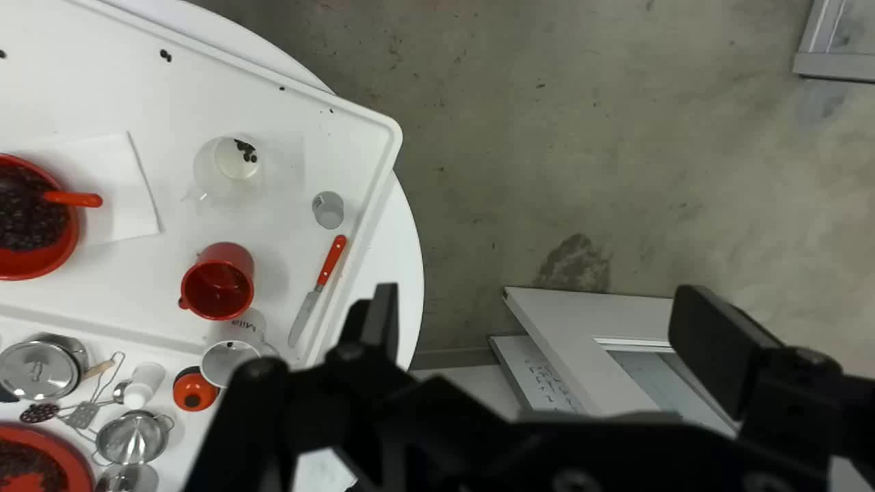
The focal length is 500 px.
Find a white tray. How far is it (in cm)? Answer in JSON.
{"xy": [89, 84], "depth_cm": 61.3}
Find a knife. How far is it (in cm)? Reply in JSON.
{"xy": [338, 244], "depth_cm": 75.0}
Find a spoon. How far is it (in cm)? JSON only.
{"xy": [89, 200], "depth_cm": 60.3}
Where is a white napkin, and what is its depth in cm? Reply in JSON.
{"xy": [92, 162], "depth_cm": 63.9}
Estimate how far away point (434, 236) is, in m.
1.597
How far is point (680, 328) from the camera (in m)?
0.158
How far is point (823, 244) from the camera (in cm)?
200.1
